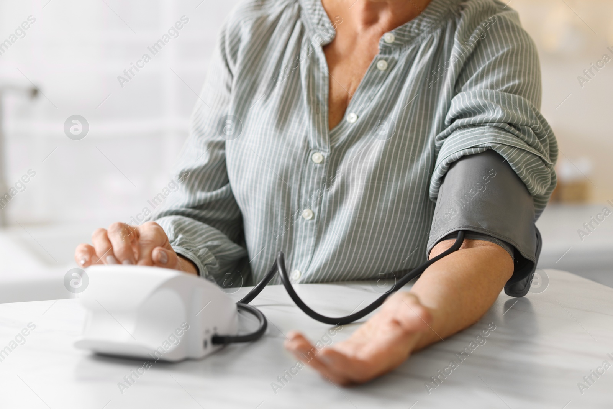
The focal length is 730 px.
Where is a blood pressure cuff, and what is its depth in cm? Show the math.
Position in the image: (490, 212)
Edges: (454, 162), (533, 275)
Size in pixels = √((533 - 454)² + (275 - 162)²) = 138 px
Real size ≈ 14.8 cm
Distance from the camera = focal length · real size / size in pixels = 730 · 14.8 / 138 = 78.3 cm
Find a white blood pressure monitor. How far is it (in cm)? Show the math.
Position in the image: (153, 313)
Edges: (82, 303), (236, 319)
Size in pixels = √((236 - 82)² + (319 - 303)²) = 155 px
Real size ≈ 12.7 cm
Distance from the camera = focal length · real size / size in pixels = 730 · 12.7 / 155 = 59.8 cm
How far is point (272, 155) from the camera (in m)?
0.934
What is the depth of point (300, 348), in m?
0.537
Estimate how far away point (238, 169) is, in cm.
96.9
